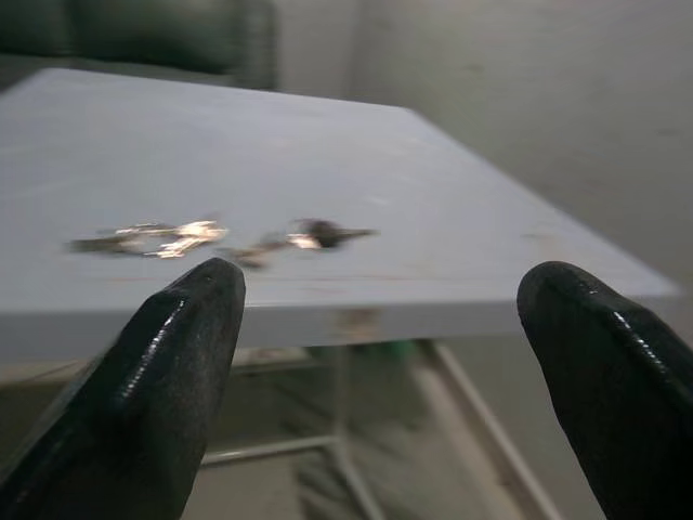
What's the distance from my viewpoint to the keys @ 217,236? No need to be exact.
38 centimeters

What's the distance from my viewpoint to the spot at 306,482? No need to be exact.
94 centimeters

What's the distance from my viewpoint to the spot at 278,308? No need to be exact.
31 centimeters

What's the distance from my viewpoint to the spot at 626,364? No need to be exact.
7 centimeters

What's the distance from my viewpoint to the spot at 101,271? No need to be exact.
31 centimeters

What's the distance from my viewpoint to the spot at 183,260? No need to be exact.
34 centimeters

